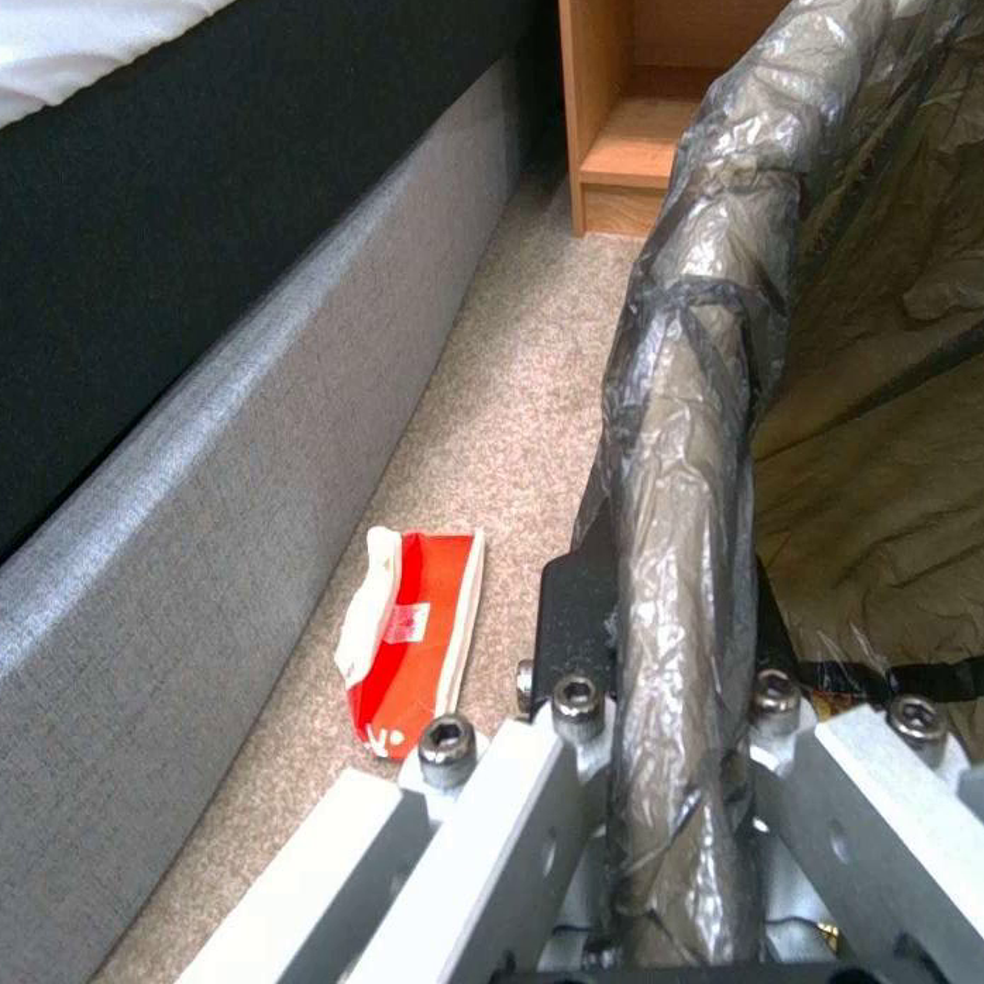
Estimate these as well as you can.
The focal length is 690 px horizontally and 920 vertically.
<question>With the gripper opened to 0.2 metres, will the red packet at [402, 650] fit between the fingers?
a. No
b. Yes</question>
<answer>b.</answer>
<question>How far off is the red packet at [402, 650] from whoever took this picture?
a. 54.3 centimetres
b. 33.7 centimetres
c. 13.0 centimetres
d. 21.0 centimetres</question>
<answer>a.</answer>
